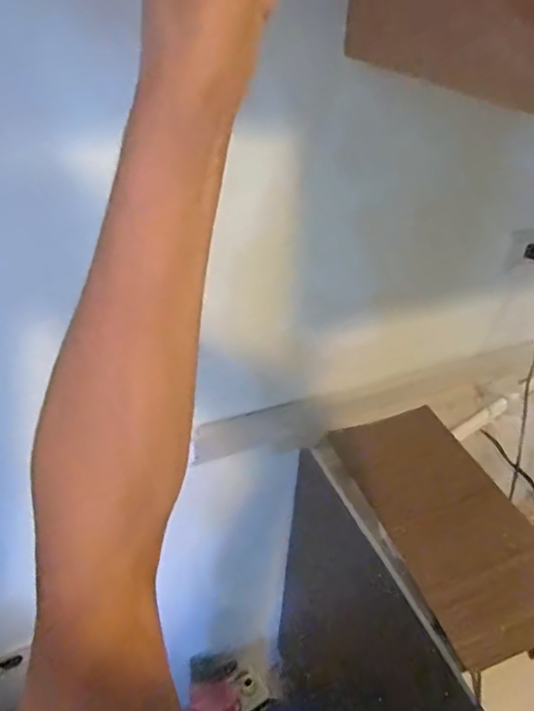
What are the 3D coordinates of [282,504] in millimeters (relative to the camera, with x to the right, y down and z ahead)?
(40, 373, 1350)

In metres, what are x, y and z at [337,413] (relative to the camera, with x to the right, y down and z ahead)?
(0.135, 0.109, 1.007)

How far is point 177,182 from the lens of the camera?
0.19 metres

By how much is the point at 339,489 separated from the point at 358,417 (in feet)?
0.62

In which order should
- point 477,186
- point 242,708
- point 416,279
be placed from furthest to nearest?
point 242,708 > point 416,279 > point 477,186

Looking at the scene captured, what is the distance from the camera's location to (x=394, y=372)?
3.326 feet

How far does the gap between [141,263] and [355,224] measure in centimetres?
75.2

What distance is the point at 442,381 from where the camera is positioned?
1020 millimetres

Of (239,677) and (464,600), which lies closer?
(464,600)

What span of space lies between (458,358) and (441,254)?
208mm

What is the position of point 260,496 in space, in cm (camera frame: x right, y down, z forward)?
(-1.4, 35.3, 134.8)

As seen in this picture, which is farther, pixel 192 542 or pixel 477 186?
pixel 192 542

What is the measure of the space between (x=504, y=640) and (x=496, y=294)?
558mm

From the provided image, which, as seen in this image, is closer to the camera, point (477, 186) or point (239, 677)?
point (477, 186)

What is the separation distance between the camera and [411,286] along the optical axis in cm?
96.1

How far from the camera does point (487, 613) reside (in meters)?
0.69

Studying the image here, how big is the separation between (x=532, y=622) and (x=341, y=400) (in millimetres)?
458

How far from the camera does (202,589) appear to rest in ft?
4.22

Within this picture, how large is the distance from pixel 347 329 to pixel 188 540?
2.187 ft

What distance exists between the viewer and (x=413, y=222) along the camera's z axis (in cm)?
90.9

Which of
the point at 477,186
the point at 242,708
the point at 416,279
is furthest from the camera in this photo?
the point at 242,708

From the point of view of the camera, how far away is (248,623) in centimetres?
131.6

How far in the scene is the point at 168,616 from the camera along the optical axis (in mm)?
1278
